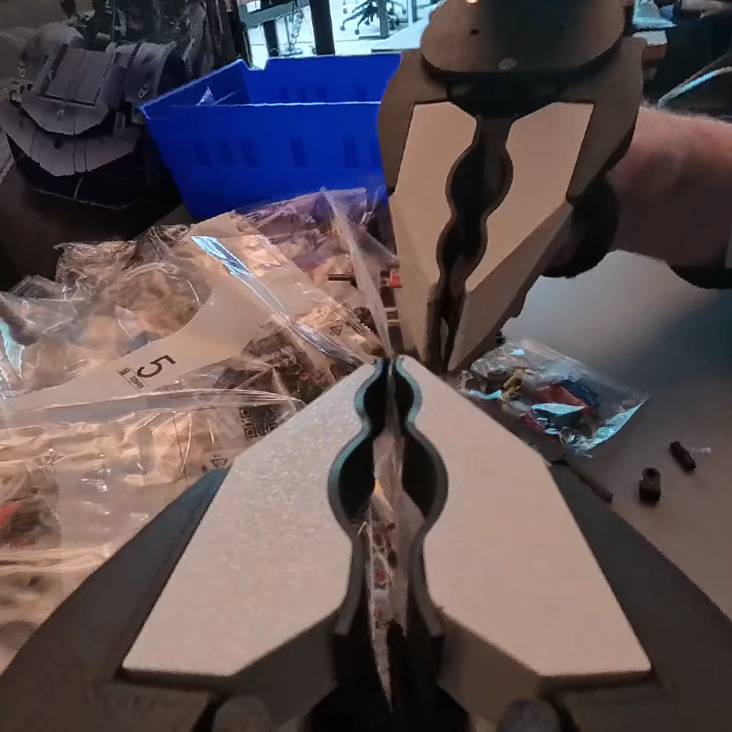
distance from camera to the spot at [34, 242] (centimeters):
45.6
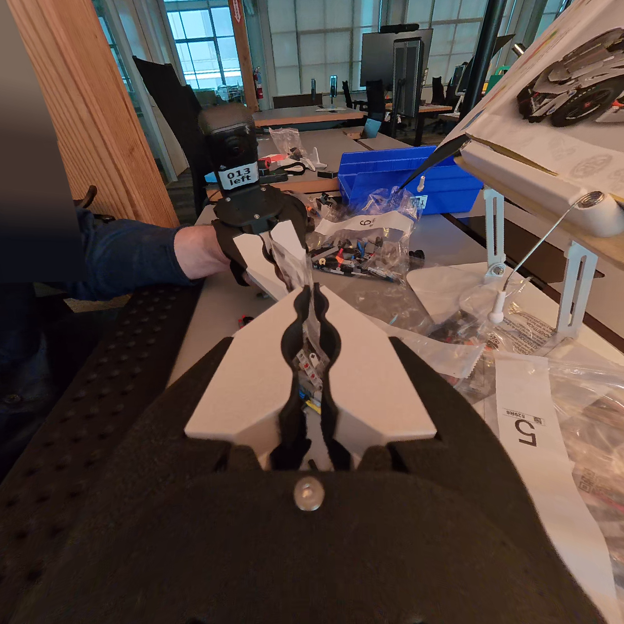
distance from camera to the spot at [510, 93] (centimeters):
28.0
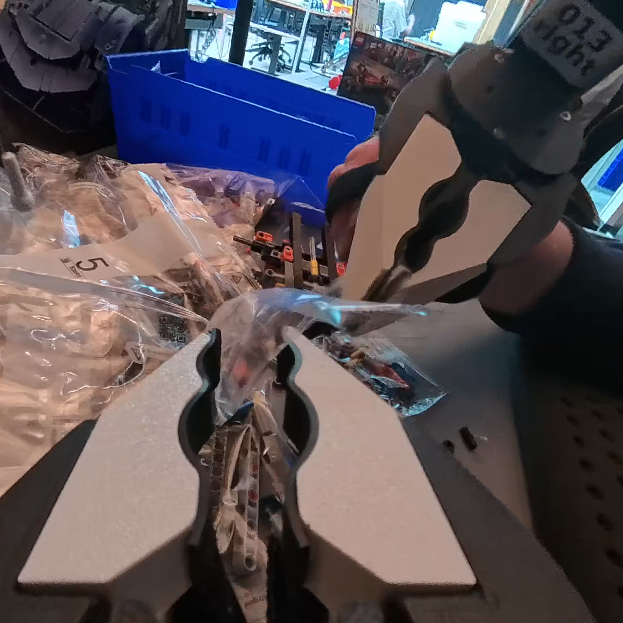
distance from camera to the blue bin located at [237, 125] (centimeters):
48.1
